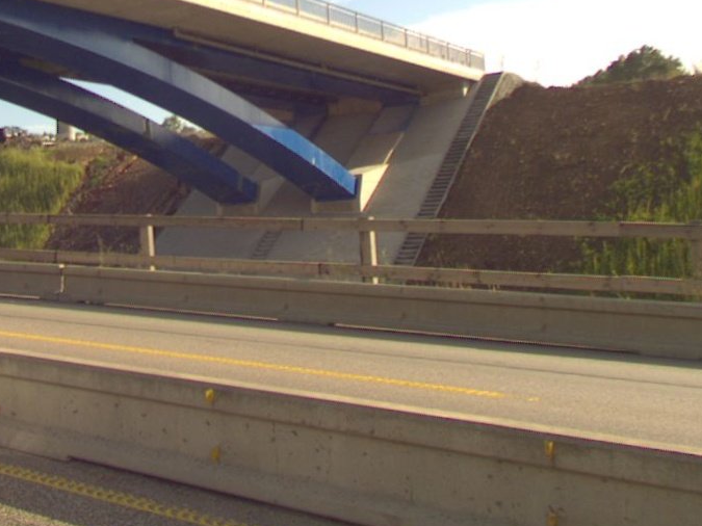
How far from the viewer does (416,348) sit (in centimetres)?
1057

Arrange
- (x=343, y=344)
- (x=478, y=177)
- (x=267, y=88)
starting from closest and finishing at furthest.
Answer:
(x=343, y=344)
(x=478, y=177)
(x=267, y=88)

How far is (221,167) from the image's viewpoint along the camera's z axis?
47.0 m

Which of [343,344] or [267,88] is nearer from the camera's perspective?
[343,344]

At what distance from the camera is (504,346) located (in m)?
11.3

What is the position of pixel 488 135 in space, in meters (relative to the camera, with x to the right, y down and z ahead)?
(5.97, -5.67, 50.11)

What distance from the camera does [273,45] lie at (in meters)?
39.0

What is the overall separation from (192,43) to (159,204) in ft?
62.8

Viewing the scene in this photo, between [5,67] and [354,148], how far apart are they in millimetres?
22150

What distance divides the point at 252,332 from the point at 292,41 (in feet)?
95.0

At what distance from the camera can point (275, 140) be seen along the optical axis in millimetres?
41149

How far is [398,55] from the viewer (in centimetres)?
4576

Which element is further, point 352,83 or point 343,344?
point 352,83

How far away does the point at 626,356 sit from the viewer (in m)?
10.8

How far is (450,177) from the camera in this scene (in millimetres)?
48163

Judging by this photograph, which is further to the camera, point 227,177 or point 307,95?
point 307,95

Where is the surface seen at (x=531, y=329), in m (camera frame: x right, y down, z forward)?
(1.75, 0.63, 11.58)

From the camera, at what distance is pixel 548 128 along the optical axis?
4957 centimetres

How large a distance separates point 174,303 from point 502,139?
3768 centimetres

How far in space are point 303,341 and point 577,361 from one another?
2.47 meters

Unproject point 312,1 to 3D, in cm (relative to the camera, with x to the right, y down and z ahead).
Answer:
(-139, -954, 3934)

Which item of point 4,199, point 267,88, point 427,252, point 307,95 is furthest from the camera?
point 4,199

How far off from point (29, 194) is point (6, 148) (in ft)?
36.4
